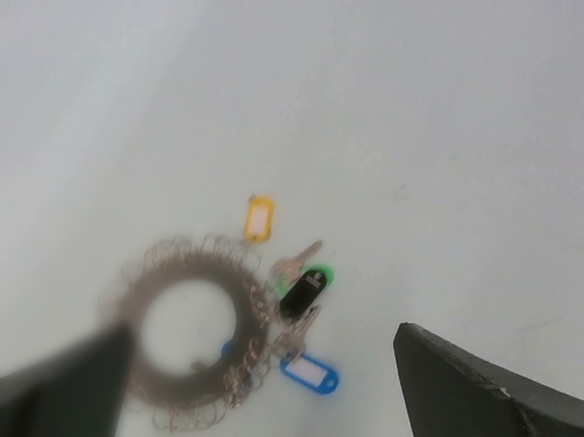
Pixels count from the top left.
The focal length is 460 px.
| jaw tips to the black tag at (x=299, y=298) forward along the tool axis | 14.9 cm |
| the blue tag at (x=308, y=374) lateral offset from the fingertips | 3.4 cm right |
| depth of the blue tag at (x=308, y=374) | 35.3 cm |
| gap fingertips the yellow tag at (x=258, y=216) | 29.1 cm |
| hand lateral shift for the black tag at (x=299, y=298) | 2.8 cm right |
